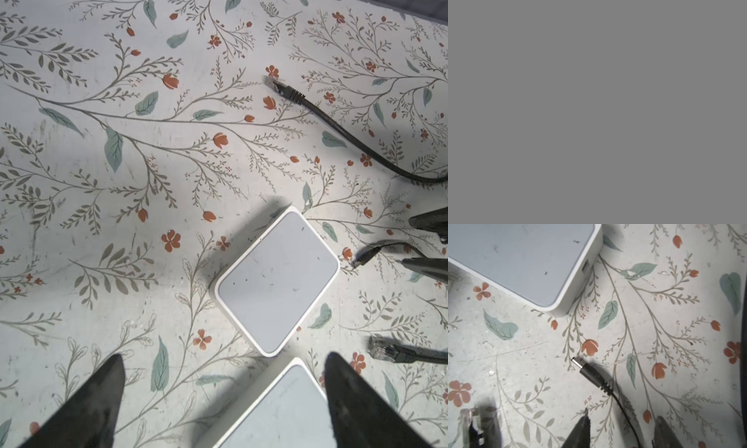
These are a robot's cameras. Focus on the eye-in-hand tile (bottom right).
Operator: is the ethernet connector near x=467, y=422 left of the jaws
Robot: Yes.
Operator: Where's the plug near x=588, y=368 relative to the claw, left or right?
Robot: Left.
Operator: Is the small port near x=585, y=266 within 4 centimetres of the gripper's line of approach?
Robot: No.
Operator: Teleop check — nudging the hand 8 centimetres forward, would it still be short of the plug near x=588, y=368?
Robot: No.
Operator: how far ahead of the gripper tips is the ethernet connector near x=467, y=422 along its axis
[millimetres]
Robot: Around 9 millimetres.
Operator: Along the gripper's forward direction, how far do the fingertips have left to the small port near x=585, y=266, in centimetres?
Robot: Around 6.3 centimetres.
